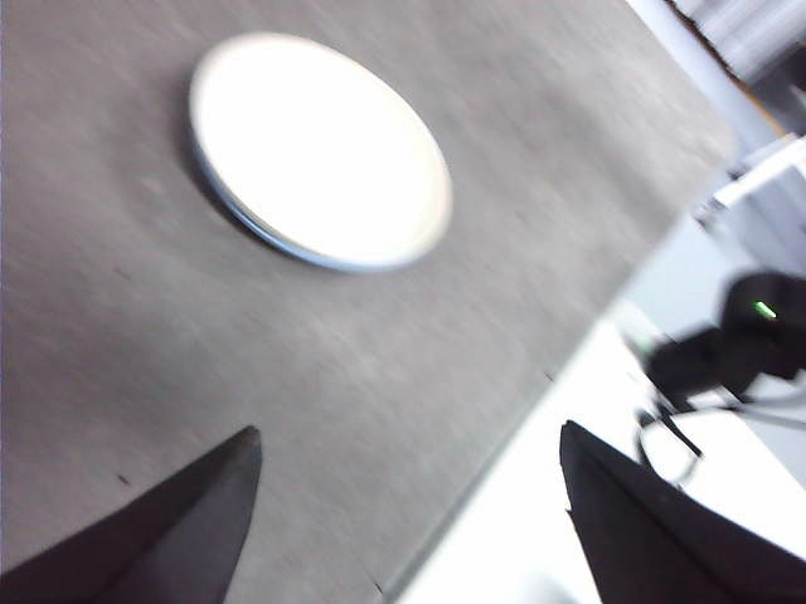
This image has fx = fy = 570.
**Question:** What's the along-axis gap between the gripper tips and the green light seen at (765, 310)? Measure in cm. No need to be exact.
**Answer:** roughly 29 cm

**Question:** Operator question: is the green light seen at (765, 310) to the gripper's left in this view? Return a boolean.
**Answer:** false

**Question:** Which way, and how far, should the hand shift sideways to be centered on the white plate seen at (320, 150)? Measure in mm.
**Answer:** 75 mm to the left

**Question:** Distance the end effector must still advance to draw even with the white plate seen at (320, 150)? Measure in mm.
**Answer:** roughly 366 mm

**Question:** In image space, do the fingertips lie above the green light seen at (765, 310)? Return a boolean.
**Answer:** false

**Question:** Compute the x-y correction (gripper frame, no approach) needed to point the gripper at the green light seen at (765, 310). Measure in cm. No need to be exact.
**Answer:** 26 cm to the right; 8 cm down

